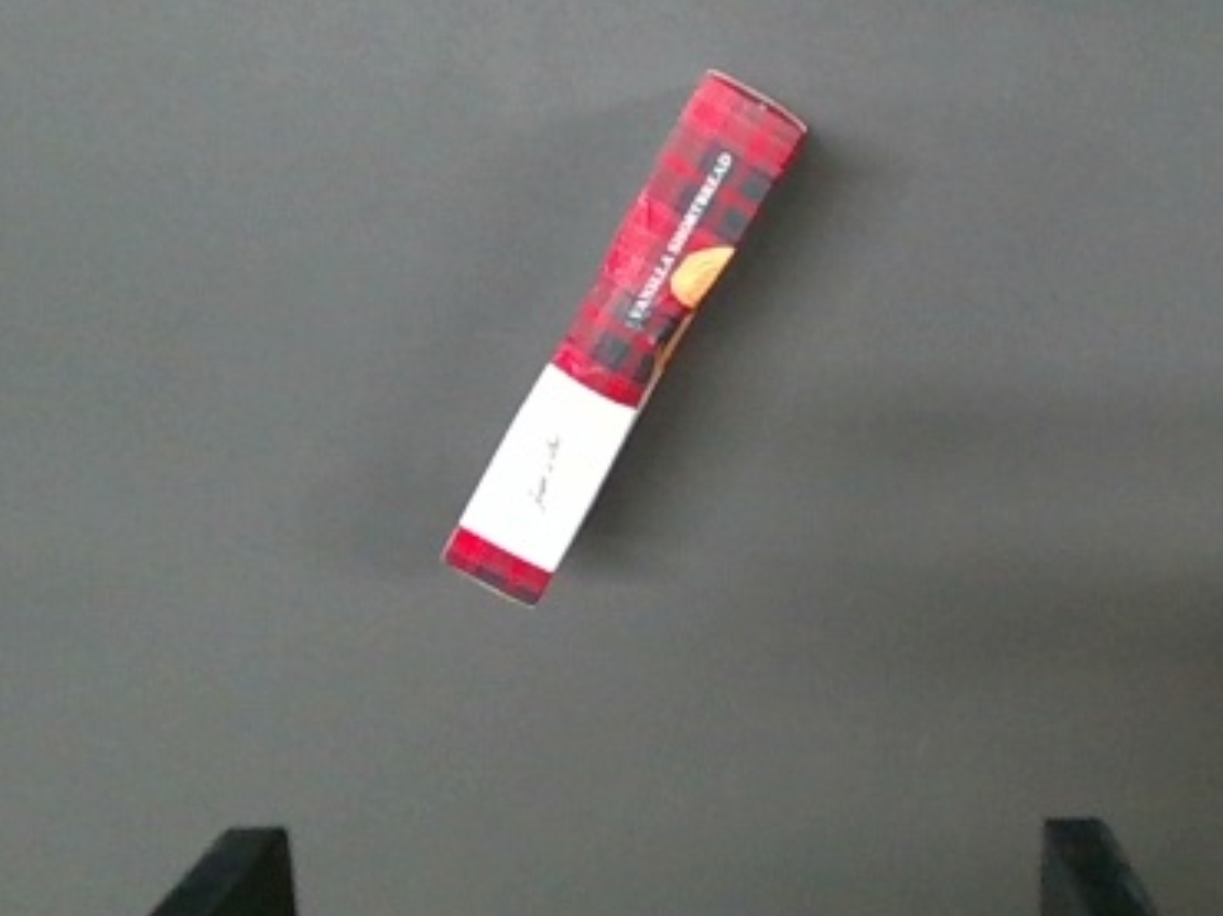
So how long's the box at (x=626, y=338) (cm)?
about 21.9 cm
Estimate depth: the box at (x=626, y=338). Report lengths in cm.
about 47.4 cm
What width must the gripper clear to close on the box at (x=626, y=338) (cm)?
about 3.7 cm
